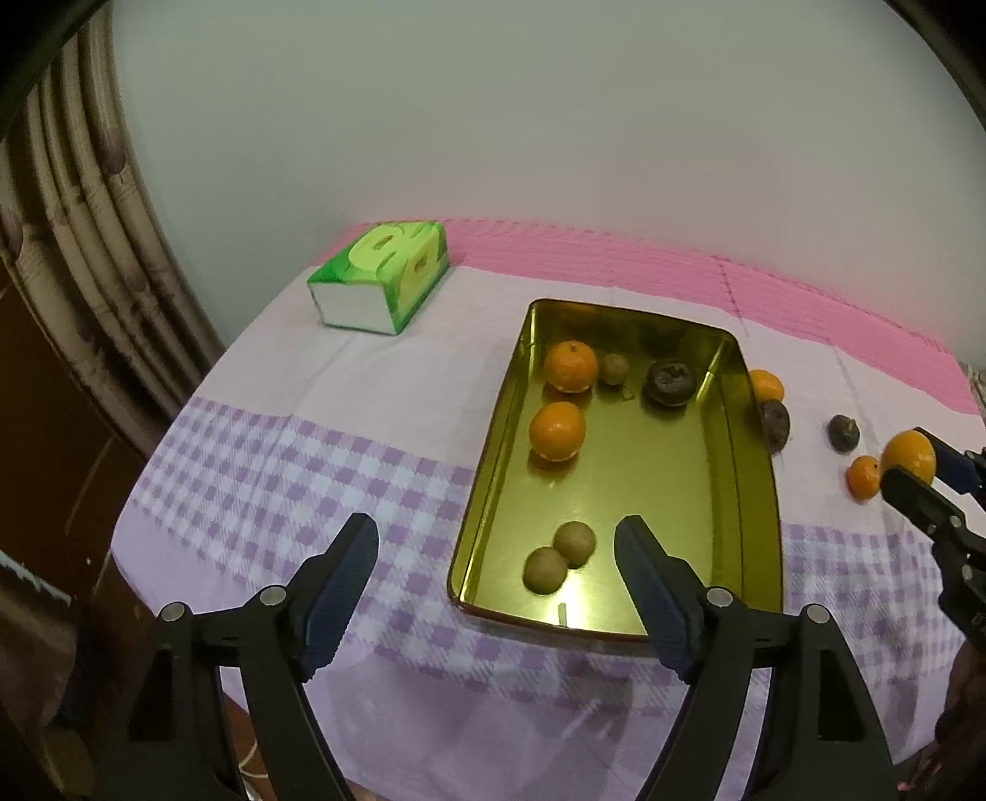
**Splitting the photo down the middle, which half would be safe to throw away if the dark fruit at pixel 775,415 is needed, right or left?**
left

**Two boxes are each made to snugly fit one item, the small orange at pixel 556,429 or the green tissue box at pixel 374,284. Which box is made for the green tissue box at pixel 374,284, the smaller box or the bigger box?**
the bigger box

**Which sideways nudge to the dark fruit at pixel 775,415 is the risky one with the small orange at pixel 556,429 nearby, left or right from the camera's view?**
left

